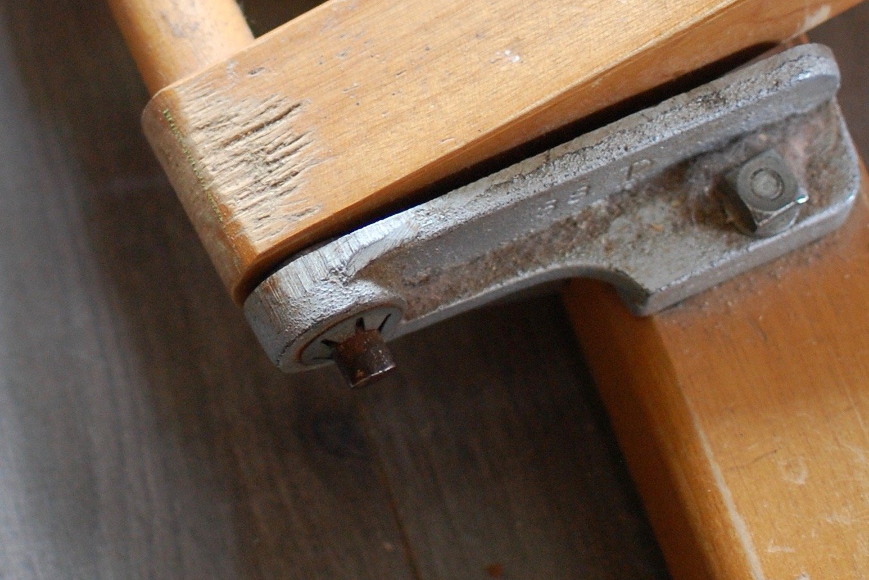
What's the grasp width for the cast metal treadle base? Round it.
3 cm
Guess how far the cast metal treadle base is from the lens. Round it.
33 cm
